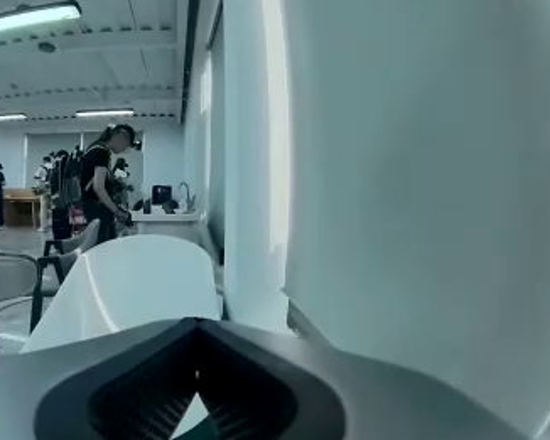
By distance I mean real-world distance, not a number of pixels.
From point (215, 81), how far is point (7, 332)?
8.809 feet

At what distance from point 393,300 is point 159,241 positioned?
4.189 ft

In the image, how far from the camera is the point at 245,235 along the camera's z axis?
2.773 ft

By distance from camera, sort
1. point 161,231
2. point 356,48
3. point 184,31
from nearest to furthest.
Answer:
point 356,48
point 161,231
point 184,31

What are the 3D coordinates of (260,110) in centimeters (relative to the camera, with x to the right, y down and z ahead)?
(-3.6, -36.4, 81.4)

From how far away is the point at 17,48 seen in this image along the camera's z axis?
5.066 feet

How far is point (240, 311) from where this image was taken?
2.871 ft

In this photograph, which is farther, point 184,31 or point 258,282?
point 184,31

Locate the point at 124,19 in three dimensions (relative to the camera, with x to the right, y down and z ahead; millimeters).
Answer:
(-1441, -2127, 1862)

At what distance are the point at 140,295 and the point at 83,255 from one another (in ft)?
1.229

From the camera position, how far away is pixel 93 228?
1208 millimetres

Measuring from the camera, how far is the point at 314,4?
58.4 centimetres

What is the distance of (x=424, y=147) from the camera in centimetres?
38.6

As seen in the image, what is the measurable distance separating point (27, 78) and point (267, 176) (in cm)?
438.8

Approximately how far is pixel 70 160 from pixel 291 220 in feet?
5.733

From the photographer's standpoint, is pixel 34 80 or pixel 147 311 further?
pixel 34 80

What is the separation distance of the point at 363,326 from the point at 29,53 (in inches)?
147.29

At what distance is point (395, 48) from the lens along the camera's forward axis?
1.302 ft

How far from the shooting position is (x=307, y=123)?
0.724 meters

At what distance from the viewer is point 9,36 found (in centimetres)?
137.1

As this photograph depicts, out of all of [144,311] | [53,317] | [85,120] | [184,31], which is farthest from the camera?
[85,120]

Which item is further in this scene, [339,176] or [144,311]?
[144,311]

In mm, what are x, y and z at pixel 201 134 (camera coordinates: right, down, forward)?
(-712, -874, 2401)
